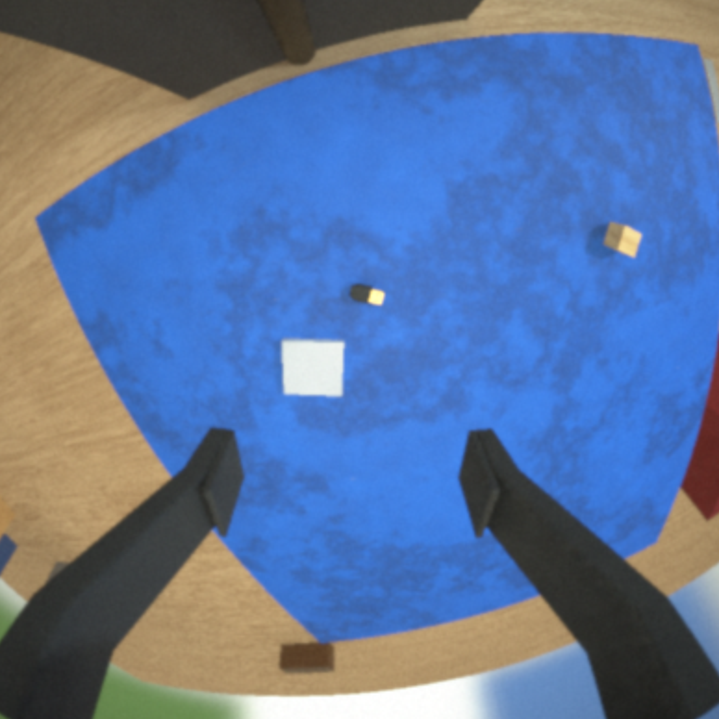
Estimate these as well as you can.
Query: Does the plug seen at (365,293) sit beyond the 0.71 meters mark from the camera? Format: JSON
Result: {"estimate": false}
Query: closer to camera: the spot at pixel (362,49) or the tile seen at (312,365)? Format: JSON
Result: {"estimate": "tile seen at (312,365)"}
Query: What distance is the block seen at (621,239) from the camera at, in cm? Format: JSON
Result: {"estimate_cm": 31.3}
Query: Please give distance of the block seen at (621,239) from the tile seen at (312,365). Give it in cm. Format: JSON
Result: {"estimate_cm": 34.7}
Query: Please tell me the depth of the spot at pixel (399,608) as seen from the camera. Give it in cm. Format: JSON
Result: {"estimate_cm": 64.0}
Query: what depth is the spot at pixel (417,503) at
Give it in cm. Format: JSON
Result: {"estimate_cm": 49.2}
